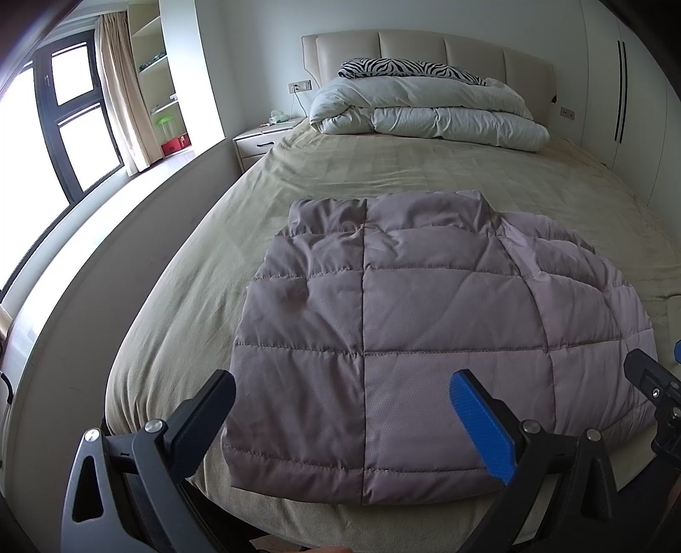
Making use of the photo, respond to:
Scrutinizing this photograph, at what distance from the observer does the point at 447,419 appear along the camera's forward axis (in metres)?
0.141

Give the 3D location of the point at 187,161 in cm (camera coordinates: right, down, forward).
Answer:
(-93.2, -80.9, 123.4)

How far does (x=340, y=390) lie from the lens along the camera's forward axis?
0.554ft

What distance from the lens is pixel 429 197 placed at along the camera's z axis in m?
0.281

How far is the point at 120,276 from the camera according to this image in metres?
0.832

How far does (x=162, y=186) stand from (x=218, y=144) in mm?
627

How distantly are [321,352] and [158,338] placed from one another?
0.261 meters

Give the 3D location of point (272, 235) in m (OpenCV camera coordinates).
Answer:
(-0.116, -0.101, 0.424)

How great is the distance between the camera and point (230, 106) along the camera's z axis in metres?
1.500

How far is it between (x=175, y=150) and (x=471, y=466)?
247.3 centimetres

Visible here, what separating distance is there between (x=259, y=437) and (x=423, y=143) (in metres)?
0.921

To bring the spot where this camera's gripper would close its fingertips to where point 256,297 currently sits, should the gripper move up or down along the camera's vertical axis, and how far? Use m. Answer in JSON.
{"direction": "up", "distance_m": 0.032}

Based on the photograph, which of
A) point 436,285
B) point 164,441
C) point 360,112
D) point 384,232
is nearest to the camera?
point 164,441

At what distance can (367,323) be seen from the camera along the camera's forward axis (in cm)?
18.9

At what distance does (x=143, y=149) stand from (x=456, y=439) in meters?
2.463

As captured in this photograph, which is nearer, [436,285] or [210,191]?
[436,285]

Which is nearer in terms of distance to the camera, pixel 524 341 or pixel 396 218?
pixel 524 341

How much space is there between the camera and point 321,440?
5.94 inches

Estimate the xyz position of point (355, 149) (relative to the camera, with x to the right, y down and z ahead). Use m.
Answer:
(0.044, -0.450, 0.721)

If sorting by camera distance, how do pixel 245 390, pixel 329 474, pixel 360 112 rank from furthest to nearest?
pixel 360 112
pixel 245 390
pixel 329 474

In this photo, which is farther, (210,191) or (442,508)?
(210,191)

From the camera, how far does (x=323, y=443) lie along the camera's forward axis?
15.0 centimetres

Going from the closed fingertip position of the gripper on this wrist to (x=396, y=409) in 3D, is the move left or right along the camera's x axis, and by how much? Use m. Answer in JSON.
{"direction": "right", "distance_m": 0.036}

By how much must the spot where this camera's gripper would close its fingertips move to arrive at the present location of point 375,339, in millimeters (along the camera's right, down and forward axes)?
(24, -3, 52)

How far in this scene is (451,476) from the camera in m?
0.125

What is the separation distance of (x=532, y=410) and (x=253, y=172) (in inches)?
31.40

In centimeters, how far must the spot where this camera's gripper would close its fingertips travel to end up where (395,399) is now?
5.5
